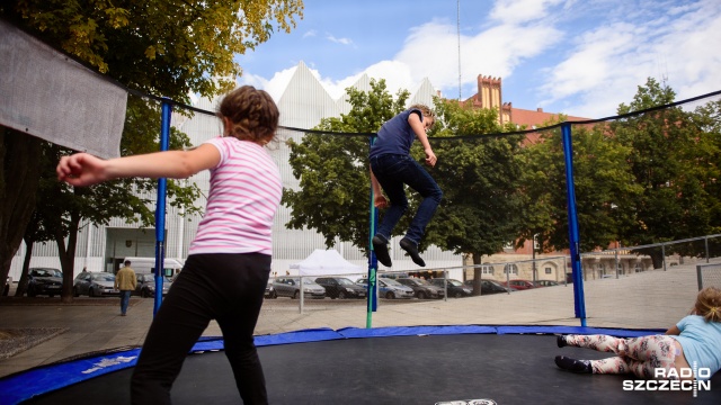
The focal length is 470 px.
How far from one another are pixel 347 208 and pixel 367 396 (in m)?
2.64

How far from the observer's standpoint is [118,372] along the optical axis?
2.40 metres

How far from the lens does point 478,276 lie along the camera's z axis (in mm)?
5406

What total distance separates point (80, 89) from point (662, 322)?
5.41 meters

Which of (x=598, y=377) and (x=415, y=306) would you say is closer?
(x=598, y=377)

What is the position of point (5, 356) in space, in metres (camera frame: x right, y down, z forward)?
(-3.36, 1.45, 4.48)

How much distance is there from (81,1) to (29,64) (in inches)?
118

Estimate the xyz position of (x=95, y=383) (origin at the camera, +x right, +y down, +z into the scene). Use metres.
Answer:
(-1.23, 0.84, 2.19)

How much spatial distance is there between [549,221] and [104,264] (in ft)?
74.3

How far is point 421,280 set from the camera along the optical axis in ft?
22.8

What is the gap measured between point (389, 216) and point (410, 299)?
13.1 ft

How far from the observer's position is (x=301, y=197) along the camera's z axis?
405cm

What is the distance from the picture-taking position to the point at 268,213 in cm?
131

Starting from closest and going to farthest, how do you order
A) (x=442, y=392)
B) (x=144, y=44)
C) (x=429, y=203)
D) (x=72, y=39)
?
(x=442, y=392) → (x=429, y=203) → (x=72, y=39) → (x=144, y=44)

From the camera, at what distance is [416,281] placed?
6.95m

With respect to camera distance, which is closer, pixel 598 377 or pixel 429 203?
pixel 598 377

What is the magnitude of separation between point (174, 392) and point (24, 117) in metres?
1.41

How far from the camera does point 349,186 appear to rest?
4.48m

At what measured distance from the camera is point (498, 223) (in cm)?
443

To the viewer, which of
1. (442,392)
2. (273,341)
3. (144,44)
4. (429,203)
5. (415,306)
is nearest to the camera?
(442,392)

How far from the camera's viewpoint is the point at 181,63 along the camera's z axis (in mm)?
5488

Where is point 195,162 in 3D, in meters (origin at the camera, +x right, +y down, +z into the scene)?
(-0.39, -0.09, 1.11)

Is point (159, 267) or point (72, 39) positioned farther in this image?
point (72, 39)
